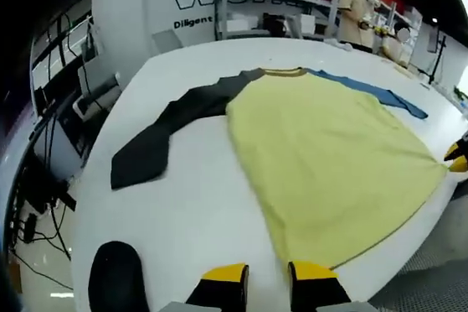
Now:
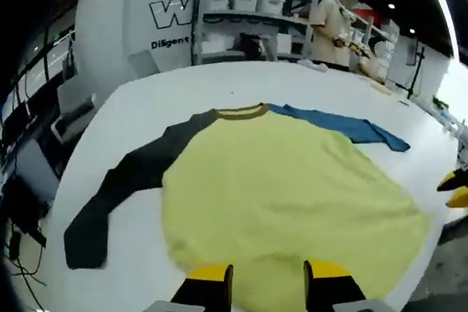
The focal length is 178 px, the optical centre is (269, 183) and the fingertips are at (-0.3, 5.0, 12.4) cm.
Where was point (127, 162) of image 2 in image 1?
[190, 95]
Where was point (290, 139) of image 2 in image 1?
[329, 93]
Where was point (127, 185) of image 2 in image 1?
[189, 114]
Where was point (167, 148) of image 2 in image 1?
[223, 91]
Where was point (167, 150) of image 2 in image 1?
[225, 91]
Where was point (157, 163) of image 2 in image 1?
[218, 99]
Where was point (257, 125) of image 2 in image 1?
[298, 82]
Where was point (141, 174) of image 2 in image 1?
[203, 106]
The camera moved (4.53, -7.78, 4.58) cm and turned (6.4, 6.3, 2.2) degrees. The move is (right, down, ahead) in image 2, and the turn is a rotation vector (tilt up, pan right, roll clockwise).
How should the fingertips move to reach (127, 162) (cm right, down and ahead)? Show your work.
In image 1: (190, 95)
Lens distortion: too large to triangulate
Estimated depth: about 19.5 cm
Right of the camera: about -20.4 cm
Down from the camera: about -3.0 cm
From the fingertips = (right, down, depth) - fingertips = (-20.4, -3.0, 19.5) - (-0.3, 5.0, 12.4) = (-20.1, -8.0, 7.1) cm
If I closed now, would that point be between the fingertips? no
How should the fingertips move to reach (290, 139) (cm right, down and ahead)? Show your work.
In image 1: (329, 93)
Lens distortion: too large to triangulate
Estimated depth: about 31.4 cm
Right of the camera: about 3.9 cm
Down from the camera: about -7.9 cm
From the fingertips = (right, down, depth) - fingertips = (3.9, -7.9, 31.4) - (-0.3, 5.0, 12.4) = (4.2, -12.9, 19.0) cm
If I closed now, would that point be between the fingertips? no
